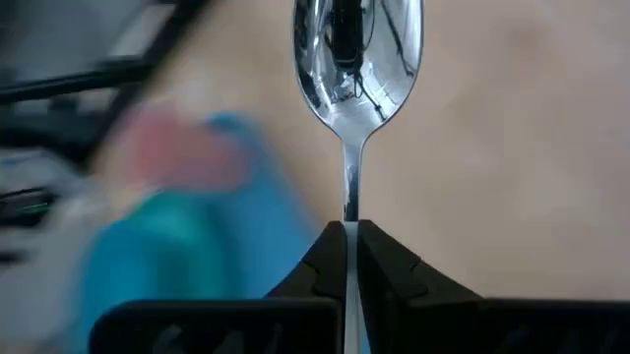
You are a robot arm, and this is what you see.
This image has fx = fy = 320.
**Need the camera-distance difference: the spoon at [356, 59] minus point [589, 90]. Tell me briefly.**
Around -9.5 centimeters, I think.

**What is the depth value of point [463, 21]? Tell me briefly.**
About 24.6 centimeters.

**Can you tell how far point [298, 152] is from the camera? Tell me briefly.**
Approximately 31.3 centimeters.

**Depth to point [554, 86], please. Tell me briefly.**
That's 20.3 centimeters.

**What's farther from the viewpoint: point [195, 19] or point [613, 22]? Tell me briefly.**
Point [195, 19] is the more distant one.

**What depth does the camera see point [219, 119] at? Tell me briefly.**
The camera is 38.3 centimeters from point [219, 119].

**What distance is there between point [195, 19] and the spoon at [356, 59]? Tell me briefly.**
I'd say 47.2 centimeters.

